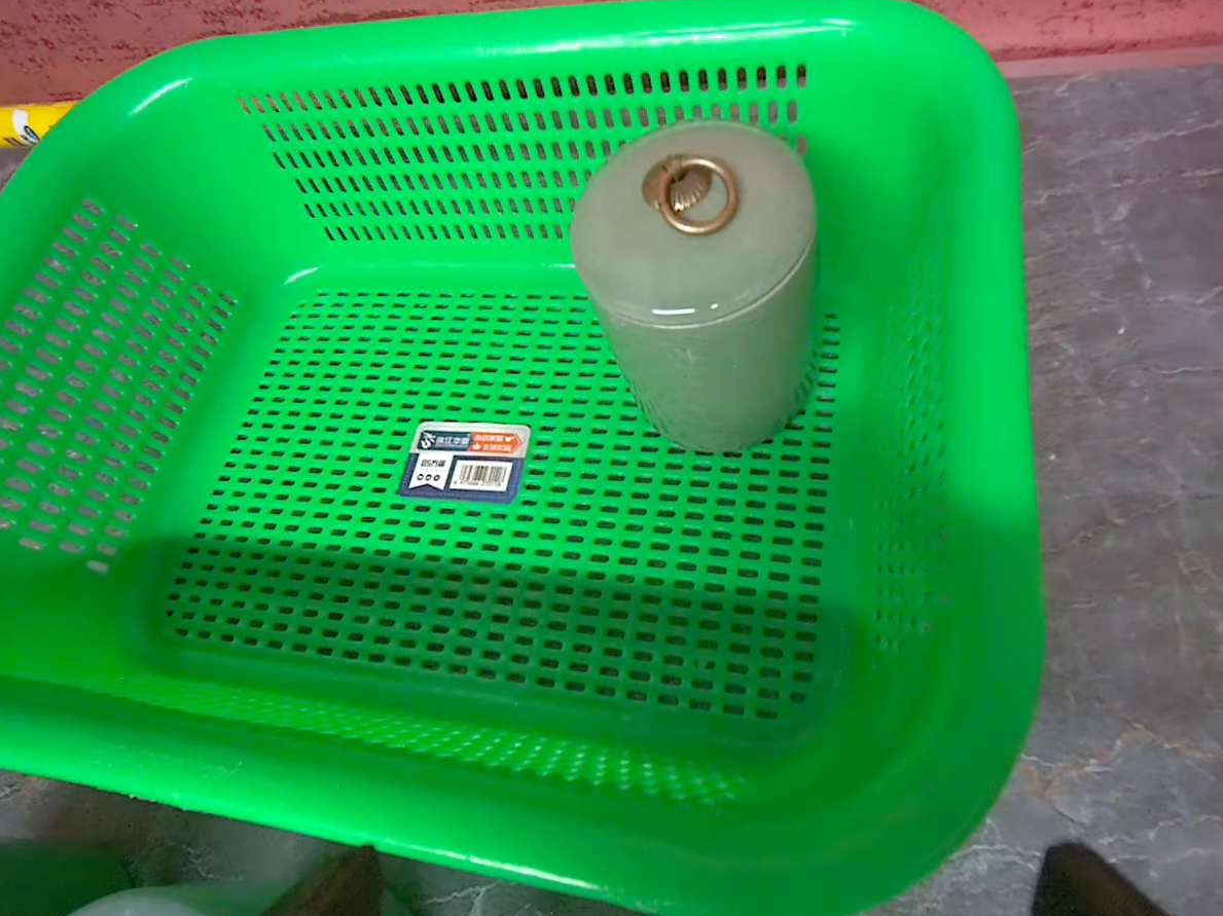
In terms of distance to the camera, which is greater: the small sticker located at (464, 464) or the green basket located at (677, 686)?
small sticker
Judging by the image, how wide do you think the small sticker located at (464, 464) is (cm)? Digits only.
3.3
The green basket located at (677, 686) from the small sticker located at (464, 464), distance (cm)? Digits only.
13.0
